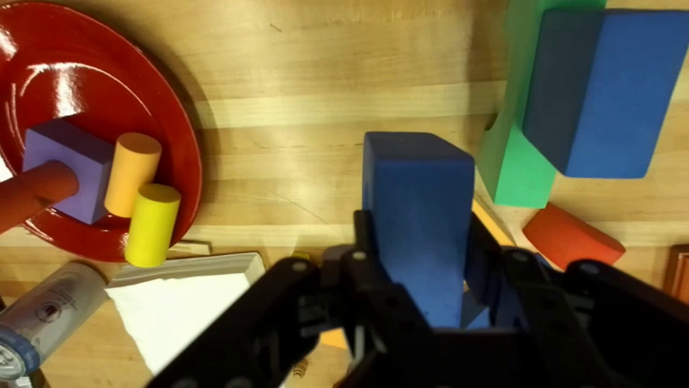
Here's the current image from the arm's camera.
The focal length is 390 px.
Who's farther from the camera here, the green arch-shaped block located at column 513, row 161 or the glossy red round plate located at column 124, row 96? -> The glossy red round plate.
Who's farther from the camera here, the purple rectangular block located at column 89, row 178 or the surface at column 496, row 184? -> The purple rectangular block located at column 89, row 178.
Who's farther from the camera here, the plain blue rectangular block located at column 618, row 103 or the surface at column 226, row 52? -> The surface at column 226, row 52.
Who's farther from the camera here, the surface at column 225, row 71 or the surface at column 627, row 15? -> The surface at column 225, row 71.
